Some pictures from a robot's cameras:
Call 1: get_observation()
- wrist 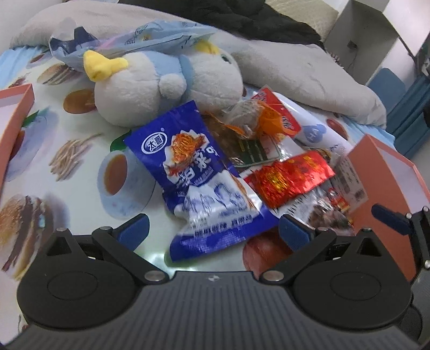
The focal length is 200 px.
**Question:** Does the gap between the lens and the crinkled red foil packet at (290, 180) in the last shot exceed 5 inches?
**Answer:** Yes

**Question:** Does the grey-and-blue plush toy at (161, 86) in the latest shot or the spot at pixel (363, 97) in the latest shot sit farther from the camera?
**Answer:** The spot at pixel (363, 97) in the latest shot

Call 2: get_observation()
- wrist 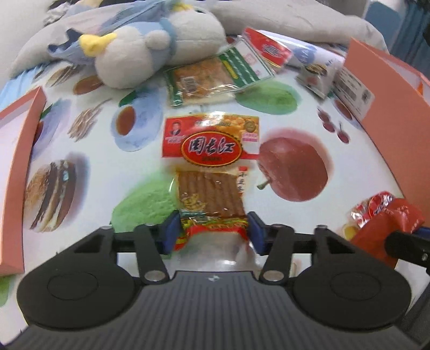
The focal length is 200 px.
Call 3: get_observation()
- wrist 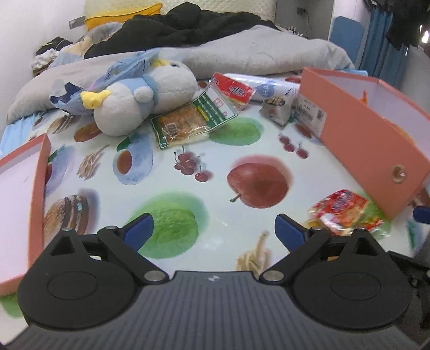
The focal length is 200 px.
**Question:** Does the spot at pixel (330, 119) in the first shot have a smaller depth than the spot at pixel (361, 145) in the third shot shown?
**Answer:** No

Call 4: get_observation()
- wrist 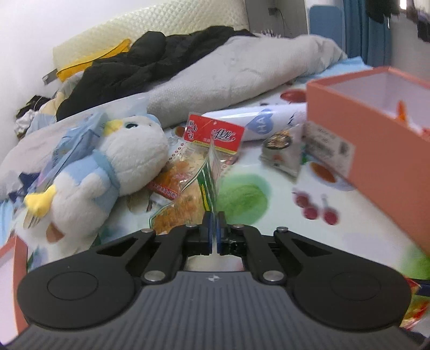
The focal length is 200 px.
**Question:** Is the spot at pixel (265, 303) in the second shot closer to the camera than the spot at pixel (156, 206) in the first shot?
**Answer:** Yes

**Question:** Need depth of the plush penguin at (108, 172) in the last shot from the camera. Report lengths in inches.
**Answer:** Around 9.4 inches

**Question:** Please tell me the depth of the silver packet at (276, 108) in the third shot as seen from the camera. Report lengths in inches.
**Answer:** Around 14.6 inches

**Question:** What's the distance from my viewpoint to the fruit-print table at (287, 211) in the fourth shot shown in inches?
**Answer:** Around 9.1 inches

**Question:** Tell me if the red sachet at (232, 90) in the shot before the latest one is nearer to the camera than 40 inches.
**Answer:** Yes

